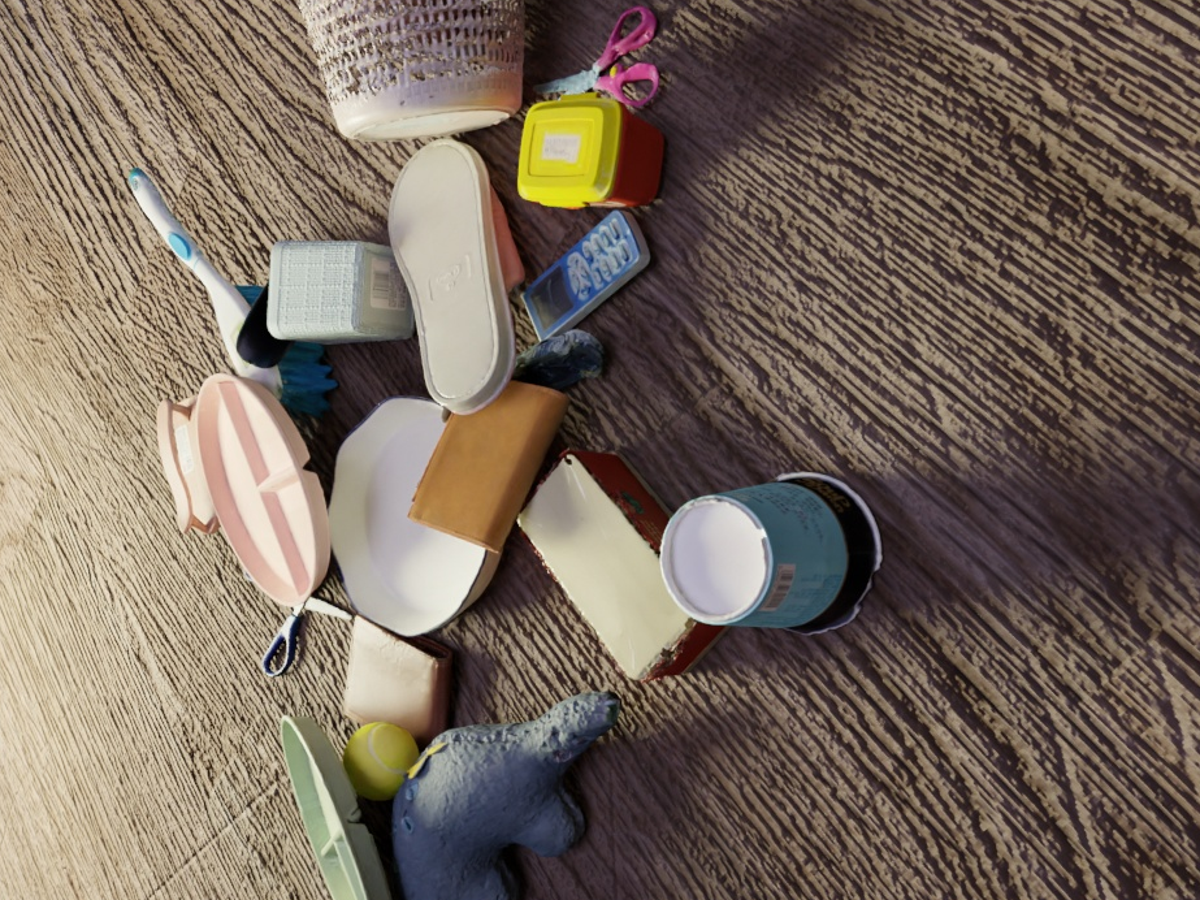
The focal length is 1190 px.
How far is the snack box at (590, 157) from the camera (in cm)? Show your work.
Edge pixels: (519, 152), (664, 152)
Actual size across the line of sight ≈ 10.8 cm
Size in pixels = 664 - 519 = 145 px
Depth = focal length · actual size / size in pixels = 1190 · 10.8 / 145 = 88.6 cm
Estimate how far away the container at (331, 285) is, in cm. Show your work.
Edge pixels: (267, 305), (411, 305)
Actual size across the line of sight ≈ 13.0 cm
Size in pixels = 411 - 267 = 144 px
Depth = focal length · actual size / size in pixels = 1190 · 13.0 / 144 = 107.4 cm
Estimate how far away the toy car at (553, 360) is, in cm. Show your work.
Edge pixels: (514, 380), (602, 345)
Actual size across the line of sight ≈ 7.4 cm
Size in pixels = √((602 - 514)² + (380 - 345)²) = 95 px
Depth = focal length · actual size / size in pixels = 1190 · 7.4 / 95 = 92.7 cm
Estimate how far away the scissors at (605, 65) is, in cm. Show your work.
Edge pixels: (542, 98), (649, 8)
Actual size across the line of sight ≈ 10.9 cm
Size in pixels = √((649 - 542)² + (98 - 8)²) = 140 px
Depth = focal length · actual size / size in pixels = 1190 · 10.9 / 140 = 92.7 cm
